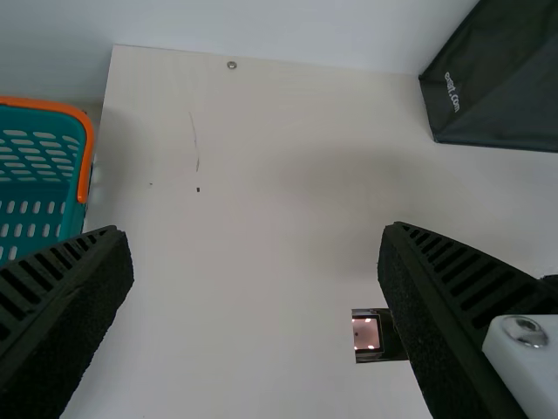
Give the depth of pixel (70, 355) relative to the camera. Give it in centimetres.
8.0 cm
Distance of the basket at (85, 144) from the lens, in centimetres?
36.0 cm
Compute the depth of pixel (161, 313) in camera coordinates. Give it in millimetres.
372 mm
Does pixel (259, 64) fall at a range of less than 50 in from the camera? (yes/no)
yes
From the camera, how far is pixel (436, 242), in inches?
3.9 in
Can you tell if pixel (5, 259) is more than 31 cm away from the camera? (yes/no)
yes
